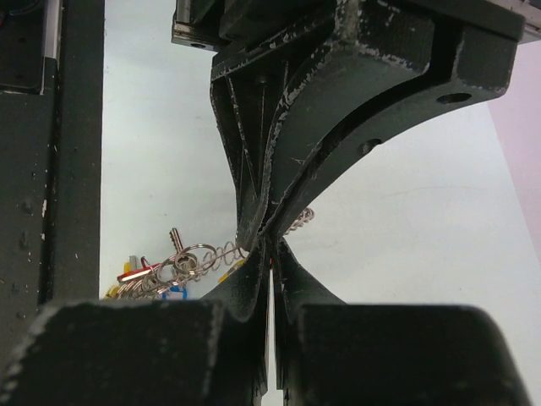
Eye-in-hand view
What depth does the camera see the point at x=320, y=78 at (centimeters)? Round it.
8

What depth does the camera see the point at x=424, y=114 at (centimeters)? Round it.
10

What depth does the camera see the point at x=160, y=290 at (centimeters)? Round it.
30

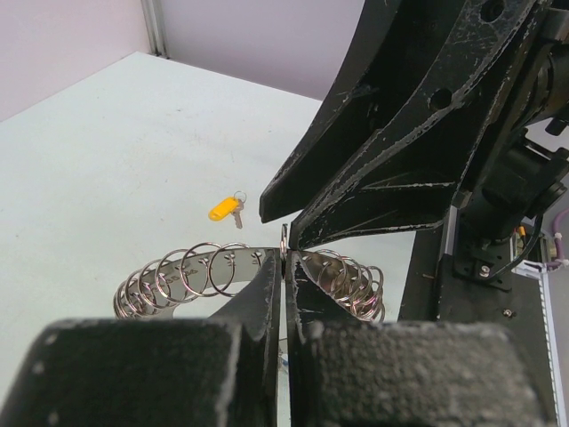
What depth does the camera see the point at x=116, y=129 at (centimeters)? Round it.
60

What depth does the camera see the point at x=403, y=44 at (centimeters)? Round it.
15

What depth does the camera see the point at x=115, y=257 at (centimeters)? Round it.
42

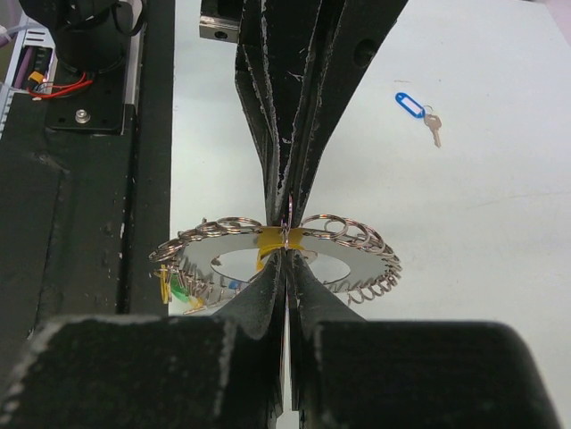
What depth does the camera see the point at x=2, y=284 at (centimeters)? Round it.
28

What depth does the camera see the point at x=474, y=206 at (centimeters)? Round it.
44

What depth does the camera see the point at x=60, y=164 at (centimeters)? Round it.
34

